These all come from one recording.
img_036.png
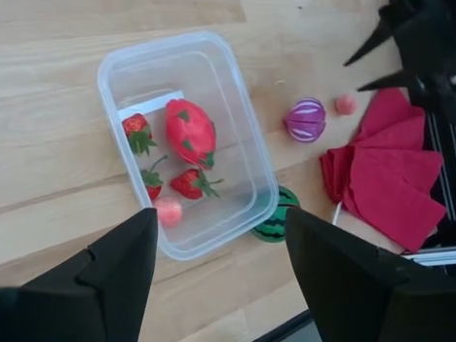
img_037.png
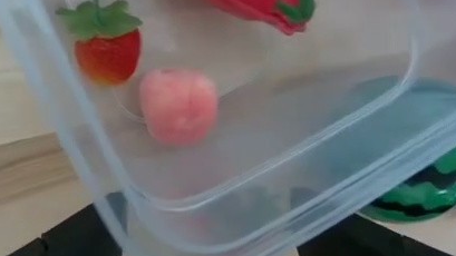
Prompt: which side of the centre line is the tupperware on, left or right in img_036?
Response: left

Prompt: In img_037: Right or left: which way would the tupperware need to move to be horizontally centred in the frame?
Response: left

